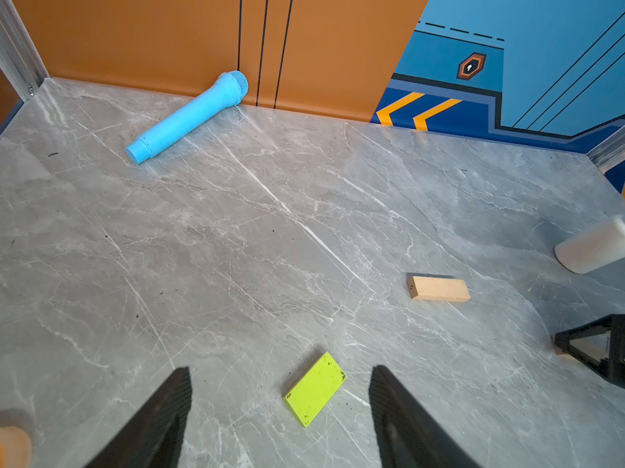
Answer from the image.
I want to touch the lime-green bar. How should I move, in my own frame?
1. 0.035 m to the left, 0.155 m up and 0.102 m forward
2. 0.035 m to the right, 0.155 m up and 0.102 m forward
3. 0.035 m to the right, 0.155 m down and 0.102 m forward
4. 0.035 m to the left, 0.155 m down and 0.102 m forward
3
